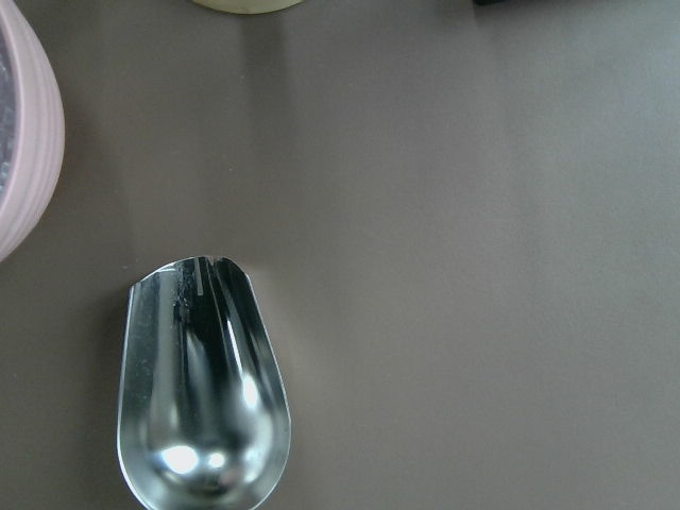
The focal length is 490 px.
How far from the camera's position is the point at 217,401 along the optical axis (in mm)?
286

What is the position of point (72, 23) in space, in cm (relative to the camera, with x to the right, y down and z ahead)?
(-16.1, -13.8, 29.3)

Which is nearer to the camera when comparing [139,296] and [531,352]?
[139,296]

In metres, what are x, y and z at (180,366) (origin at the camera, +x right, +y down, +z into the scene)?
(-0.094, 0.066, 0.286)

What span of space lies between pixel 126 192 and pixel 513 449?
28.9 centimetres

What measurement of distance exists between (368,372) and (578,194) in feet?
0.554

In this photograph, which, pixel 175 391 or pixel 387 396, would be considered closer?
pixel 175 391

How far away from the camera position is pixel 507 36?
293mm

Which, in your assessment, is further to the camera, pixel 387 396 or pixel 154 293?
pixel 387 396

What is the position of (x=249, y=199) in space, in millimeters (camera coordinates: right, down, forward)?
(-56, -33, 300)

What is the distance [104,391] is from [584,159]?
1.082ft

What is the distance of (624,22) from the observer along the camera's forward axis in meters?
0.292

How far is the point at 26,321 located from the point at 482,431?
295mm

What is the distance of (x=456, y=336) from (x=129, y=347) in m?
0.195

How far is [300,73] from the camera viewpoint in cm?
29.5

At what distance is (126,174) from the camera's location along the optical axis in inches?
11.78

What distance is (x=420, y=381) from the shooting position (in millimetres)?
308

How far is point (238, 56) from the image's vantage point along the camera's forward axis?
29.4 centimetres

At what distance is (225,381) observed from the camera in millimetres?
288

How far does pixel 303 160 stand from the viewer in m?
0.298

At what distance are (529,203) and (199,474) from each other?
0.253 metres
